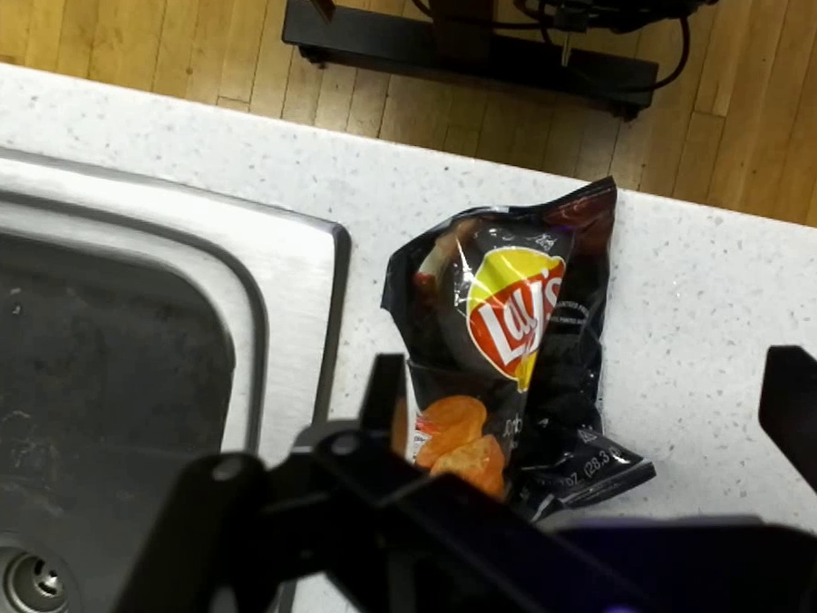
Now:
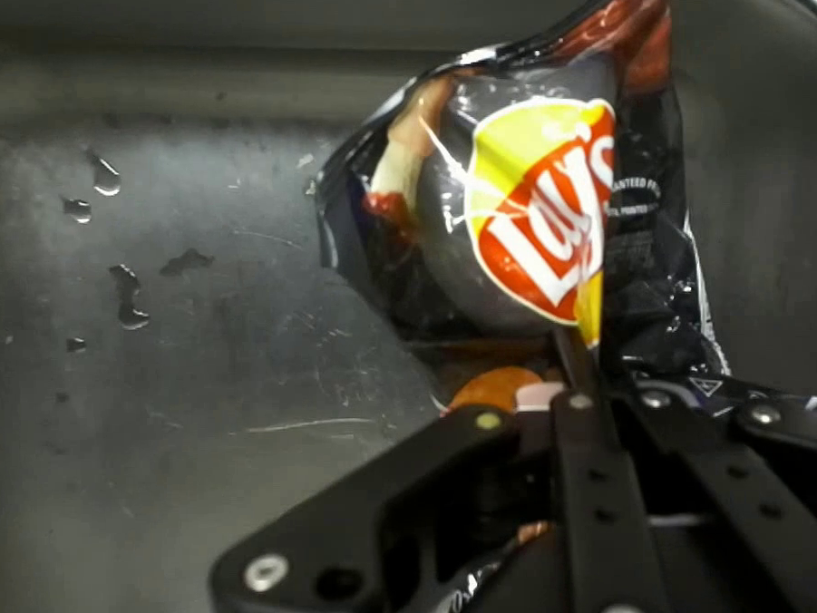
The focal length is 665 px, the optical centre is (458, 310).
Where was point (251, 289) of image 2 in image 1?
out of view
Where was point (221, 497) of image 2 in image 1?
out of view
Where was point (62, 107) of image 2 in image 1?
out of view
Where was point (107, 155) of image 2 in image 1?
out of view
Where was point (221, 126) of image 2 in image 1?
out of view
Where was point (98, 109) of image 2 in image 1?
out of view
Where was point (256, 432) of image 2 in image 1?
out of view
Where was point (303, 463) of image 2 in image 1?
out of view
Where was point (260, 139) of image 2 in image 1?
out of view
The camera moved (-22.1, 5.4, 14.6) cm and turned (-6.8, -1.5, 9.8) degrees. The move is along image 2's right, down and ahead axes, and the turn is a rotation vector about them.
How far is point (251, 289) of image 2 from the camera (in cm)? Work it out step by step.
Match in image 1: out of view, so can't triangulate
Depth by eye ≈ 33.0 cm
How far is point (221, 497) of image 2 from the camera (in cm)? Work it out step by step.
Match in image 1: out of view, so can't triangulate
Depth by eye ≈ 35.8 cm
